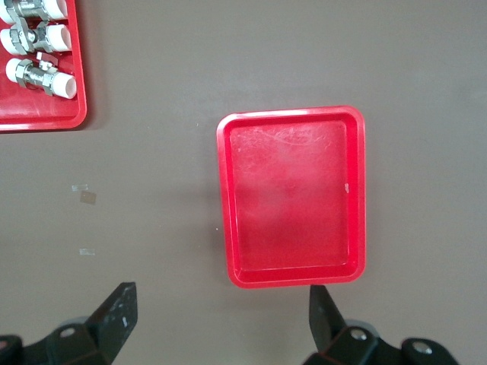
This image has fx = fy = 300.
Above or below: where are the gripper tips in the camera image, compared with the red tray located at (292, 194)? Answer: Below.
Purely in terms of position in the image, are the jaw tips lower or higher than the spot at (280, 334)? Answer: Higher.
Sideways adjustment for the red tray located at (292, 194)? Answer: 10.5 centimeters to the right.
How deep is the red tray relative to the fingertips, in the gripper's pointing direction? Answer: 40.5 centimeters.
